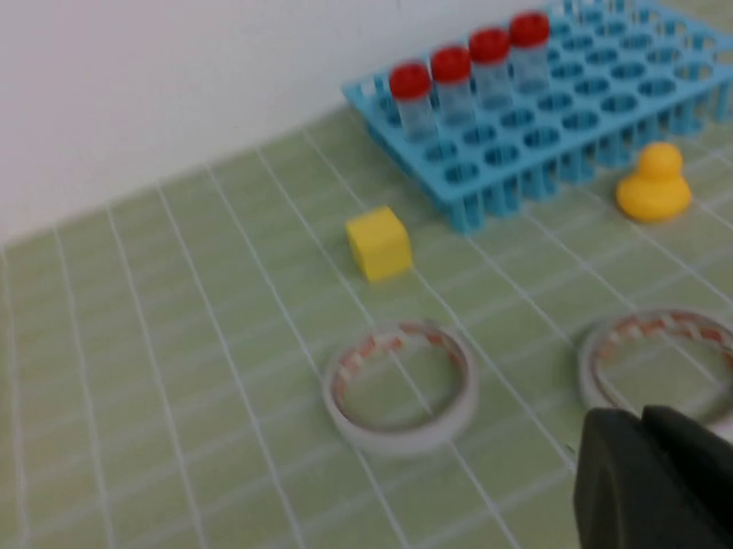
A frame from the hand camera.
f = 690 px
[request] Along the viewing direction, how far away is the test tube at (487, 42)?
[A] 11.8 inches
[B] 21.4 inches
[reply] B
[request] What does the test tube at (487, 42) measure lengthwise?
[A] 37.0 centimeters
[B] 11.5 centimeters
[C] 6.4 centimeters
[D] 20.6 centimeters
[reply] C
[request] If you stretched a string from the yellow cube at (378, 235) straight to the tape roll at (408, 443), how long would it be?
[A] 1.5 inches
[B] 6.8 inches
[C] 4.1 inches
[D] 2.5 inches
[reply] B
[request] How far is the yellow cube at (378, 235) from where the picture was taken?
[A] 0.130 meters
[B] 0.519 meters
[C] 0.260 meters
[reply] B
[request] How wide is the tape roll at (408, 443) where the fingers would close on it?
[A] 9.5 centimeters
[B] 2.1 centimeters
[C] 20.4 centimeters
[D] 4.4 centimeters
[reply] A
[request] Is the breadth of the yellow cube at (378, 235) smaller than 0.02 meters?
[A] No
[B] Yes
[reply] A
